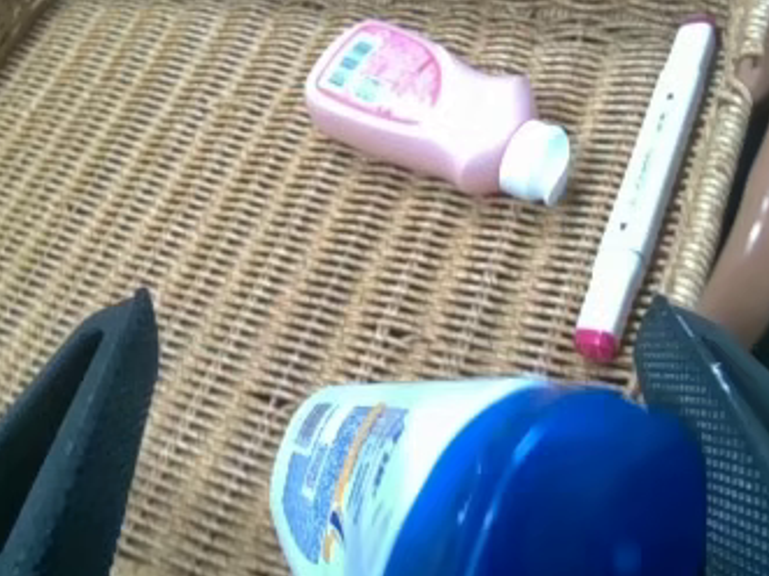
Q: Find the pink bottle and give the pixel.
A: <428, 124>
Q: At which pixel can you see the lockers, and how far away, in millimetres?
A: No lockers visible.
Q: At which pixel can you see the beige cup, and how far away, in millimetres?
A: Not in this picture.
